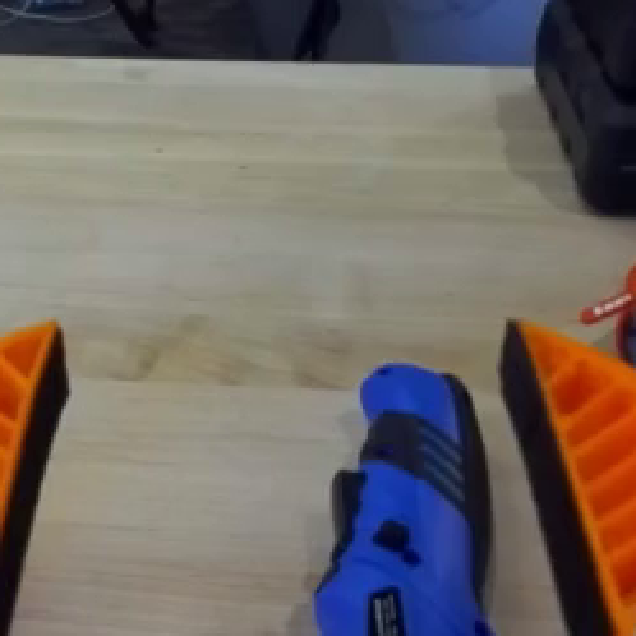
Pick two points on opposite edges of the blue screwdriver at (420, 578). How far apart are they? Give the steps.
Real size ≈ 5.0 cm
Opposite edges: (327, 572), (485, 583)
Size in pixels = sqrt((485 - 327)^2 + (583 - 572)^2) = 158 px
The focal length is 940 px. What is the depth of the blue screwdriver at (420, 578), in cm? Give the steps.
Distance = focal length * real size / size in pixels = 940 * 5.0 / 158 = 29.7 cm
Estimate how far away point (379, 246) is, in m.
0.480
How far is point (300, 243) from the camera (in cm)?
48.3
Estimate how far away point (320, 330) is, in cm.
43.0
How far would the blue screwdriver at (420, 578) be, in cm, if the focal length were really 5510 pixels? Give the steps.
Distance = focal length * real size / size in pixels = 5510 * 5.0 / 158 = 174.4 cm
